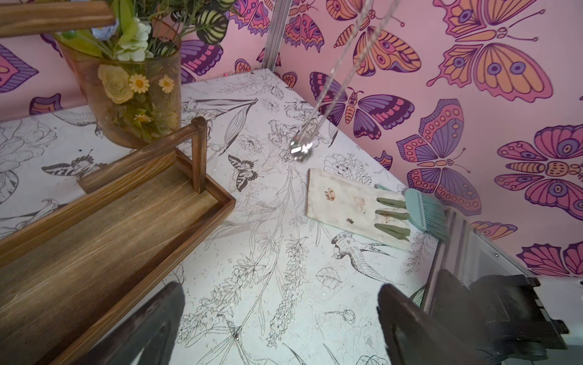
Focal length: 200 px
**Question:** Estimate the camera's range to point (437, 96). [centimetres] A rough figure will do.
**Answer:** Approx. 49 centimetres.

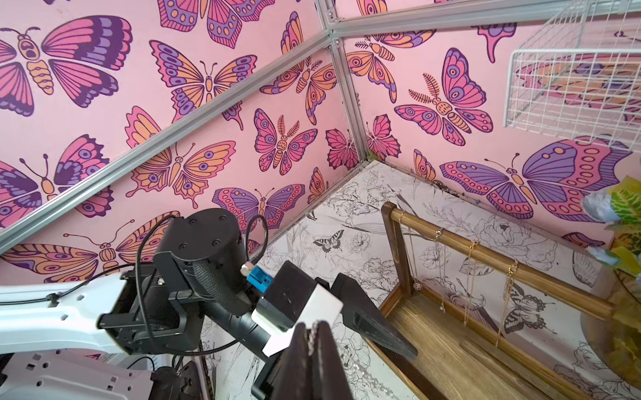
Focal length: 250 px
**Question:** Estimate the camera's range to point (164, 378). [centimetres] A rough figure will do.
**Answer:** Approx. 45 centimetres.

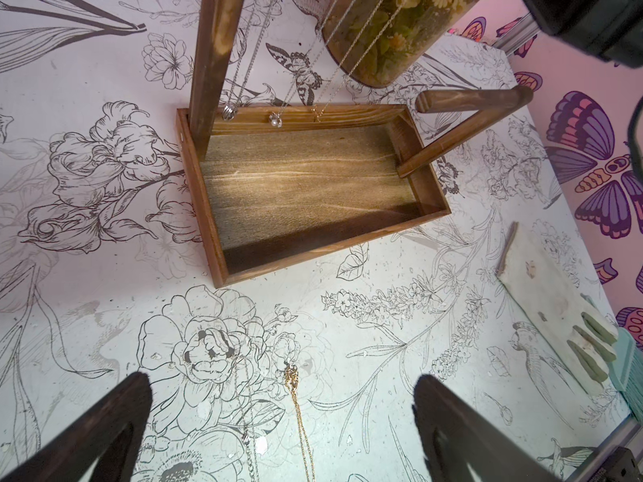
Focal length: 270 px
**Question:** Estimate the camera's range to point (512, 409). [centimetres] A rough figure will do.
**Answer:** Approx. 39 centimetres.

